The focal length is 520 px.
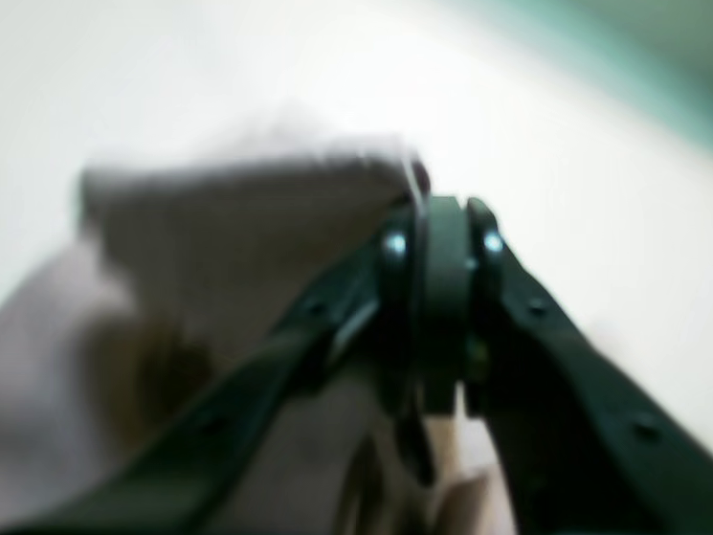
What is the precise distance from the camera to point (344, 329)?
85 millimetres

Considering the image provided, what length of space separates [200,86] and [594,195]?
12.41 inches

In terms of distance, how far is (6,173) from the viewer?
296 mm

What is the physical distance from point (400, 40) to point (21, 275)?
1.087ft

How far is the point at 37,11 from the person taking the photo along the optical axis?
35.4 cm

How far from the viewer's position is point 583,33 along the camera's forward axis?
0.549 m

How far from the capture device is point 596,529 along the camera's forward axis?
58 mm

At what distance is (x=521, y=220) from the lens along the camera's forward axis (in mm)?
380

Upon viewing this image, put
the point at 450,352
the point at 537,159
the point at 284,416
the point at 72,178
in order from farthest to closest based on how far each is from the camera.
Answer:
the point at 537,159 → the point at 72,178 → the point at 450,352 → the point at 284,416

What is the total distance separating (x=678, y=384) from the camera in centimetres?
34.0

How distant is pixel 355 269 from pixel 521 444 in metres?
0.042

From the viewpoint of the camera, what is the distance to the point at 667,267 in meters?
0.398

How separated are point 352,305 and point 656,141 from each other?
1.716 ft

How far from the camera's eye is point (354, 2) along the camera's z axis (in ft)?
1.487

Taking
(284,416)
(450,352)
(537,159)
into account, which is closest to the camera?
(284,416)

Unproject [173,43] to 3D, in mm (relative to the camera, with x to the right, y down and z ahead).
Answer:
(-122, -153, 372)

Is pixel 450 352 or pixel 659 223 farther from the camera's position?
pixel 659 223

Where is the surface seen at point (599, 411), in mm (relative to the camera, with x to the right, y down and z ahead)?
(30, 18, 61)

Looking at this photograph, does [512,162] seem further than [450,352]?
Yes

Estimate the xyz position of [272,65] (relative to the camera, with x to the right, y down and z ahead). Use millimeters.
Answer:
(-59, -147, 388)

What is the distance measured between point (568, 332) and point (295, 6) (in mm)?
425

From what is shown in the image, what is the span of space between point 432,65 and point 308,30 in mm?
106

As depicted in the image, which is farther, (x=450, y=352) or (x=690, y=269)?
(x=690, y=269)
